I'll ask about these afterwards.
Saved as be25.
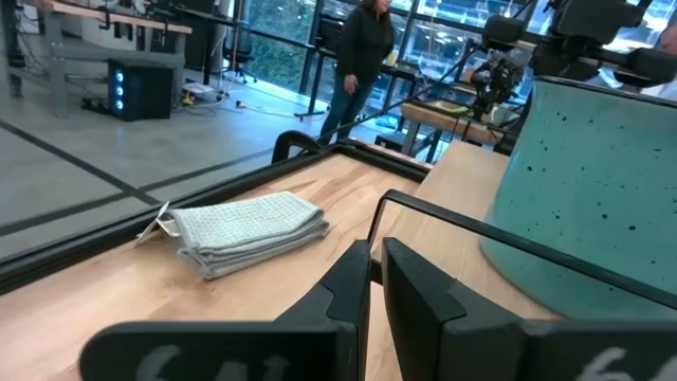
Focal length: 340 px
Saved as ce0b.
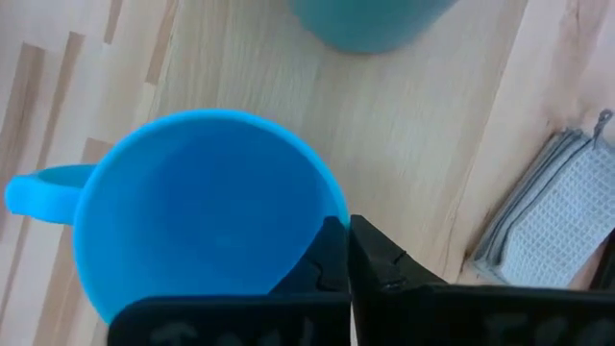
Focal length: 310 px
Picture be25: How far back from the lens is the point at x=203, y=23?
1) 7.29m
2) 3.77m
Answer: 2
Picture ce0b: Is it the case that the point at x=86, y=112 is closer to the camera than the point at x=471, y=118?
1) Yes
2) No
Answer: 2
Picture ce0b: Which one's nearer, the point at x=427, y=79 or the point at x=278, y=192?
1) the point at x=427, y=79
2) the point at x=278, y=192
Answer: 2
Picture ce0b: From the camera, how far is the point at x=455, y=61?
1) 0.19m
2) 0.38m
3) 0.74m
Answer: 1
